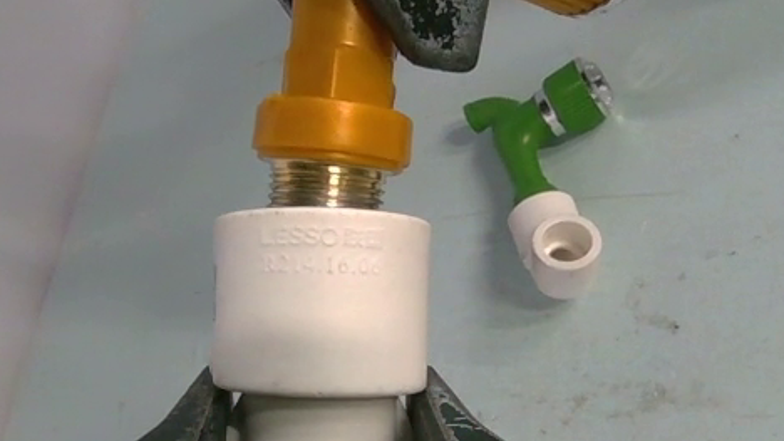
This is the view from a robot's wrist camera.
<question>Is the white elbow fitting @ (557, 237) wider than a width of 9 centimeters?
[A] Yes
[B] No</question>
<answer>B</answer>
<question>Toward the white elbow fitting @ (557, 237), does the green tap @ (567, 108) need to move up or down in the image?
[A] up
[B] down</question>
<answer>B</answer>
